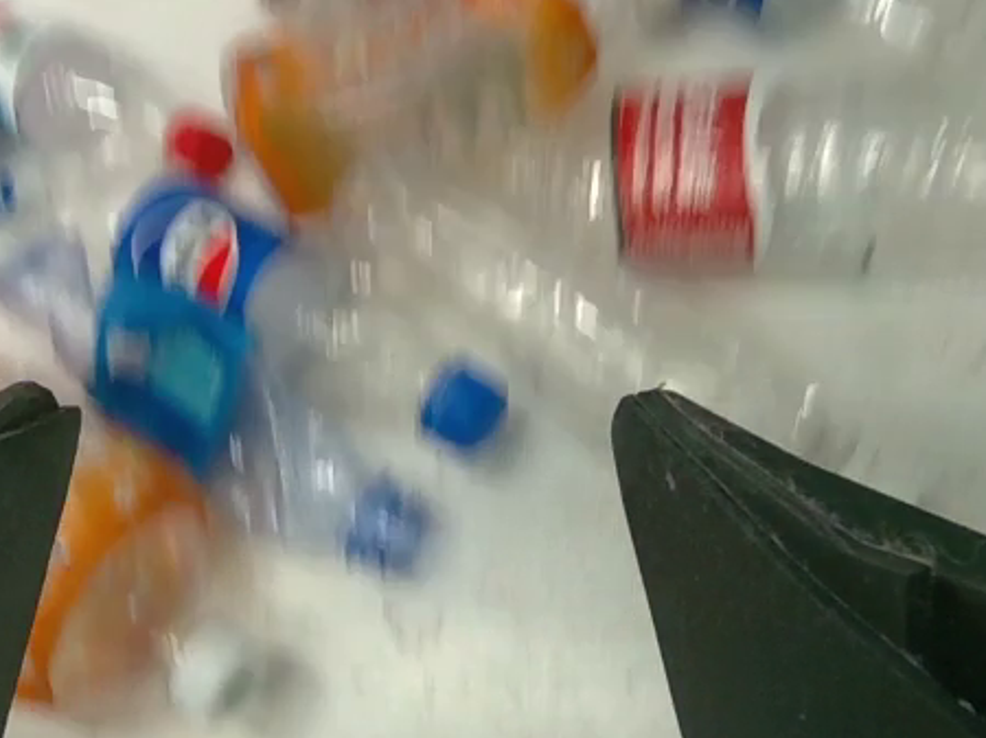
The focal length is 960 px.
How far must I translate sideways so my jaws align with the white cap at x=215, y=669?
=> 4.4 centimetres left
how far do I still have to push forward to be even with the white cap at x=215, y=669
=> About 2.2 centimetres
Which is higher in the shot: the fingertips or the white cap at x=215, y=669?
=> The fingertips
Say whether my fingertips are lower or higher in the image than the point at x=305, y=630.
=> Higher
